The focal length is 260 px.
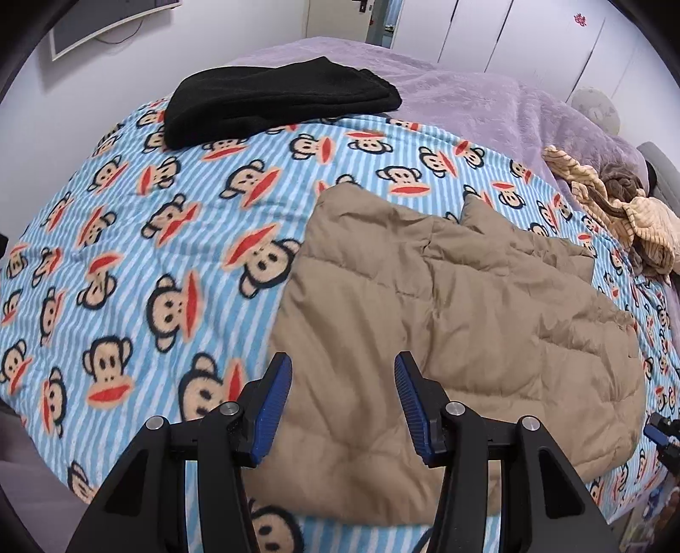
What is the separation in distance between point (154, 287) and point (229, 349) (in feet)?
0.363

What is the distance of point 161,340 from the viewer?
0.196 meters

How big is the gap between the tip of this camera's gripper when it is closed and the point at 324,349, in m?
0.058

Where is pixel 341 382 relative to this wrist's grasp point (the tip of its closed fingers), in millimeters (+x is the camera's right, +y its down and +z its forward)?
(1, 32, 47)

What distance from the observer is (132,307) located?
0.656 feet

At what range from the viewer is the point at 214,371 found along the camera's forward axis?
0.636 feet

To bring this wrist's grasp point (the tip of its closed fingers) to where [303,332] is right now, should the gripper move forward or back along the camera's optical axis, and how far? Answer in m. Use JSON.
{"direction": "forward", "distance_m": 0.059}

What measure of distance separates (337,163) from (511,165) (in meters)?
0.421

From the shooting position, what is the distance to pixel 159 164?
12.19 inches

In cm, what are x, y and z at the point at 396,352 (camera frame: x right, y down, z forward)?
(4.3, 4.9, 19.4)

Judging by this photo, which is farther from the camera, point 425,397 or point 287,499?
point 287,499

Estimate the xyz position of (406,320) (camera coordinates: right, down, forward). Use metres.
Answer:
(0.054, 0.026, 0.209)

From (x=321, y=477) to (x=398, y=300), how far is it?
15.2 centimetres

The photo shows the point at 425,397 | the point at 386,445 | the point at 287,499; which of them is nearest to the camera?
the point at 425,397

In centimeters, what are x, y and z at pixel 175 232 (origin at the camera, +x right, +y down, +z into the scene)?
(-19.3, -6.6, 25.4)

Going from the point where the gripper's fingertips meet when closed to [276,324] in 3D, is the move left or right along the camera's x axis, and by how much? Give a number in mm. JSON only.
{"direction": "left", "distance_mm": 50}

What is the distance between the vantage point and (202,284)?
228 millimetres

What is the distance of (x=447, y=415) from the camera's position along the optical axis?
0.233 feet

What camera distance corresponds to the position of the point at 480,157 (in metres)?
0.443

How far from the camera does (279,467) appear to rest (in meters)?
0.139

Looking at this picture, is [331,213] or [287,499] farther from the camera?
[331,213]

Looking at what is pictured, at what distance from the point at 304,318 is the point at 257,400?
4.58 inches

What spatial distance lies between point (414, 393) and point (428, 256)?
0.190 metres

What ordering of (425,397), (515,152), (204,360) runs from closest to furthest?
1. (425,397)
2. (204,360)
3. (515,152)

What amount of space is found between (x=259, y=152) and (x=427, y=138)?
316 millimetres

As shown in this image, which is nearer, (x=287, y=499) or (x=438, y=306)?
(x=287, y=499)

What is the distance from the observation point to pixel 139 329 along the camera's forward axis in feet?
0.634
